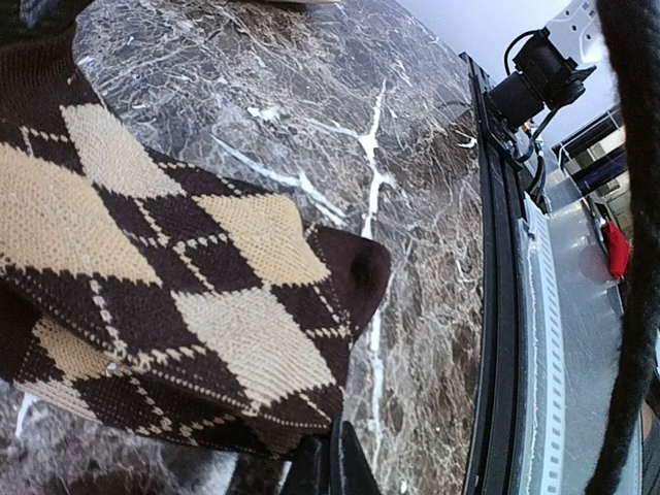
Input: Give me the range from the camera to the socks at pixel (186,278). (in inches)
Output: ~3.3 inches.
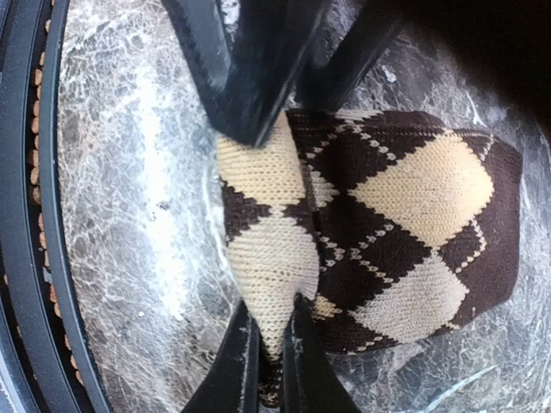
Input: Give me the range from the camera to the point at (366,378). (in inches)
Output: ~3.9 inches.
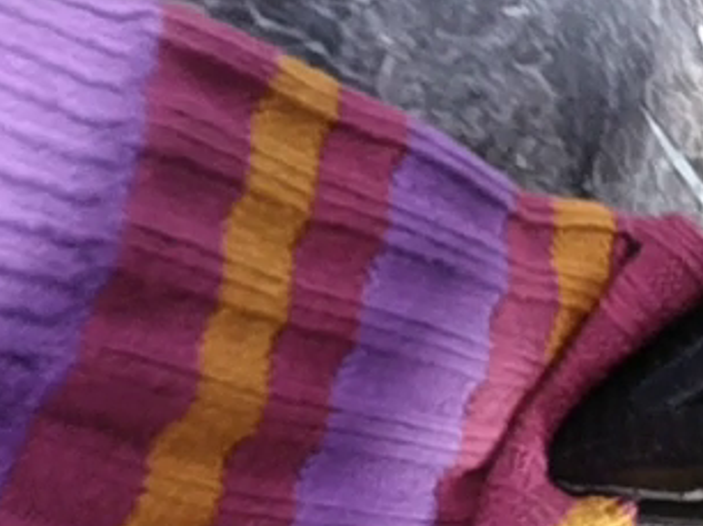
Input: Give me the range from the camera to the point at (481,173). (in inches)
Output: ~4.3 inches.
